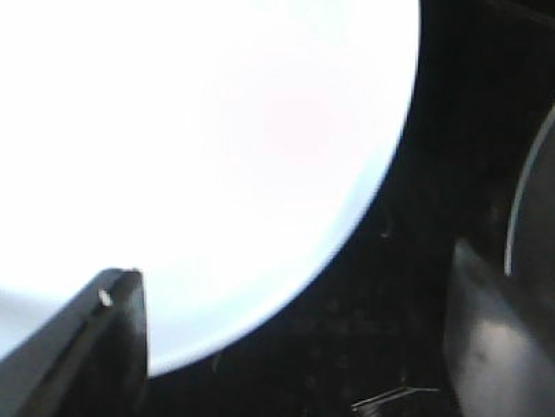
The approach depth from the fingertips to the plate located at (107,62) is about 9.9 cm.
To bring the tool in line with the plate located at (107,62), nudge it left.
